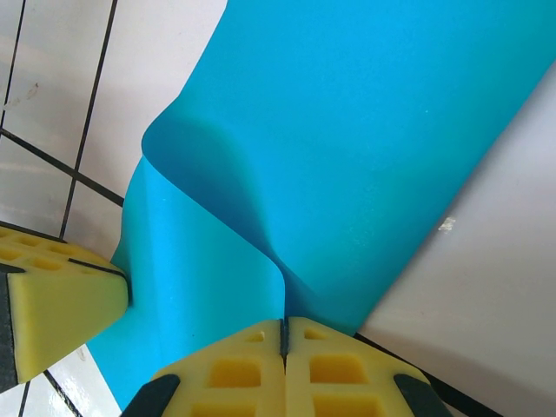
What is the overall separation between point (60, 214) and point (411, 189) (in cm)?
16.7

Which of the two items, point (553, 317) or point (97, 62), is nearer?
point (553, 317)

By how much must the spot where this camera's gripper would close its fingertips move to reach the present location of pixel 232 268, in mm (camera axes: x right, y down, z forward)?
(-16, -17, 10)

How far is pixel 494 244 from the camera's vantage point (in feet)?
0.234

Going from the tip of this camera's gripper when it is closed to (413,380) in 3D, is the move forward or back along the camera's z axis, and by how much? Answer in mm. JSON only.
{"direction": "back", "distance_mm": 33}

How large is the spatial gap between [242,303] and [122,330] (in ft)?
0.218

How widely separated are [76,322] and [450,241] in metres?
0.117

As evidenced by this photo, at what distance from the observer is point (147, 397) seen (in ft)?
0.188

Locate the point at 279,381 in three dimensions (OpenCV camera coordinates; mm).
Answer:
(0, 30, 61)

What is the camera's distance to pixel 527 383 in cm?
6.8

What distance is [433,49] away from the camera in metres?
0.075

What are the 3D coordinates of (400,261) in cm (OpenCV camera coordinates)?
(2.9, 1.2, 8.0)

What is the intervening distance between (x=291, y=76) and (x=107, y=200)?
100mm

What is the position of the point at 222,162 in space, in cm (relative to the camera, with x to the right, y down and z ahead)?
(-1.7, -1.6, 10.7)

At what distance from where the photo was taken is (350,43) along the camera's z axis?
0.281 feet

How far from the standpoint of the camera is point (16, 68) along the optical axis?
0.677ft

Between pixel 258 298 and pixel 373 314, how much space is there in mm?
32

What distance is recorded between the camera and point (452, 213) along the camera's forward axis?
0.076 m

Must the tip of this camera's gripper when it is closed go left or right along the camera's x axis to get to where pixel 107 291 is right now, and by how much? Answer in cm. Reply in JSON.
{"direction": "left", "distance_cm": 6.4}

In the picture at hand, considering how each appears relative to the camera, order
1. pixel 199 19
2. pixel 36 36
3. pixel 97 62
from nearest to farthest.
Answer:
pixel 199 19, pixel 97 62, pixel 36 36

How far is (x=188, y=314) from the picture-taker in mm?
110

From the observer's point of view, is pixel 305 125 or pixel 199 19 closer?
pixel 305 125

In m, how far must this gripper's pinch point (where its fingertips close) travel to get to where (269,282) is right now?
0.016

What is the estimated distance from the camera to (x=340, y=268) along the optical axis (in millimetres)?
86

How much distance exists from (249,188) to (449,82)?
0.057 m

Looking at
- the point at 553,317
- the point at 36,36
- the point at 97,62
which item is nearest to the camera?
the point at 553,317

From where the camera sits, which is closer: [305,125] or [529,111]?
[529,111]
